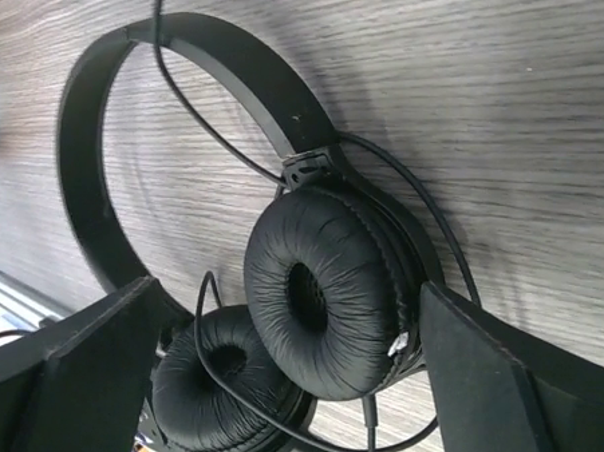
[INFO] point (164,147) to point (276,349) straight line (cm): 13
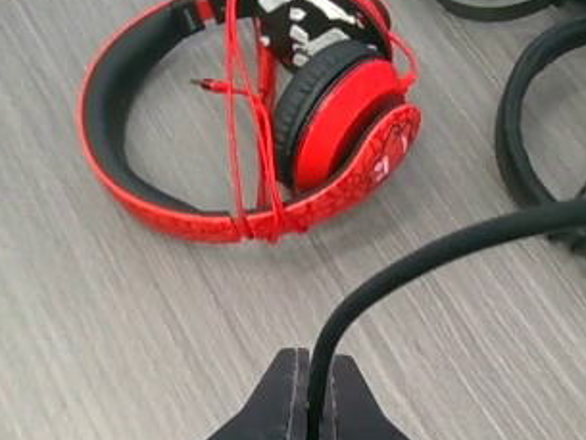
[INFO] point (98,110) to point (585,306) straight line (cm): 30
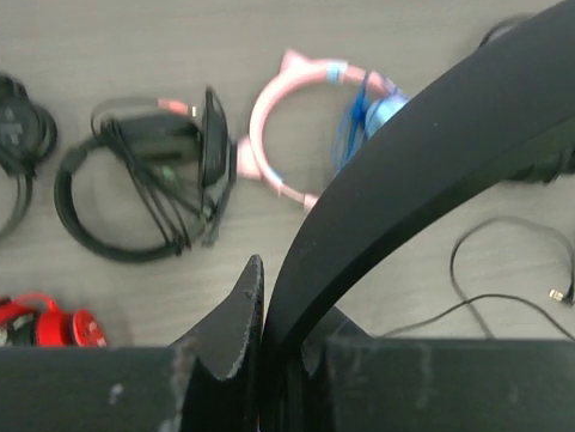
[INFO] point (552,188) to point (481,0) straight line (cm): 27
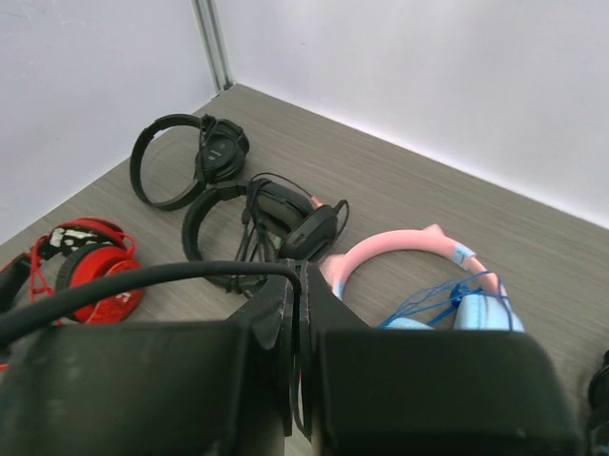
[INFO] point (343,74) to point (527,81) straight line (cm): 26
